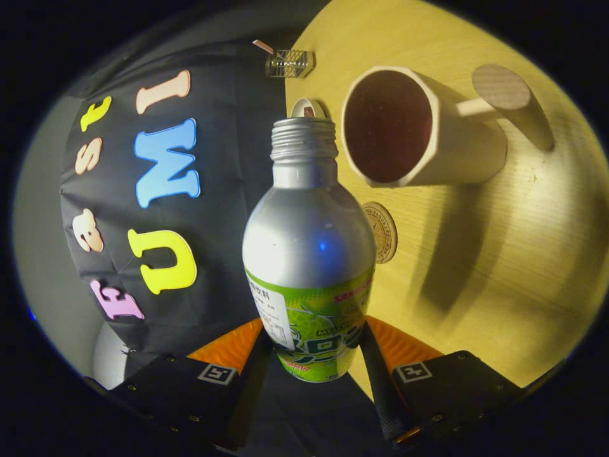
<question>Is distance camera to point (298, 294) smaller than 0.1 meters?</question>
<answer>yes</answer>
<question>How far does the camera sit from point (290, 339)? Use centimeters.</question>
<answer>9.6 centimeters from the camera.</answer>
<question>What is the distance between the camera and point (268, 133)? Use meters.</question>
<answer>0.692 meters.</answer>
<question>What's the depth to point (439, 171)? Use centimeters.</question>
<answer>About 8.9 centimeters.</answer>
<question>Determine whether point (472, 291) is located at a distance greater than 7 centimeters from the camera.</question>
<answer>yes</answer>
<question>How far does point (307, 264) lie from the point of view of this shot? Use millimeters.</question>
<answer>About 76 millimeters.</answer>
